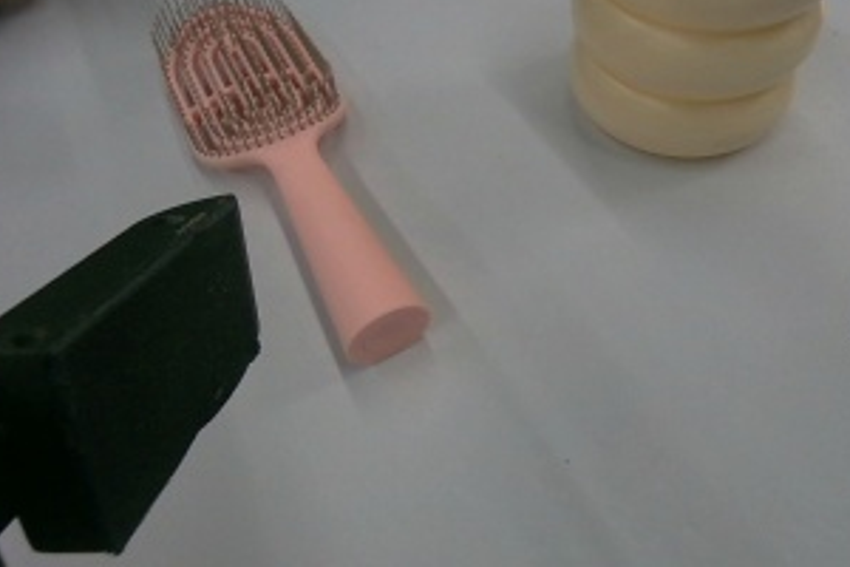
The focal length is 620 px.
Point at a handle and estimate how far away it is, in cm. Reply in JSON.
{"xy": [372, 301], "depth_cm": 19.9}
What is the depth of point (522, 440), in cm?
20.0
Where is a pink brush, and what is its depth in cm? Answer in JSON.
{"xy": [256, 100], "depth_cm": 28.1}
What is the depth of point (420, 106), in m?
0.30
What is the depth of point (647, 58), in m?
0.24
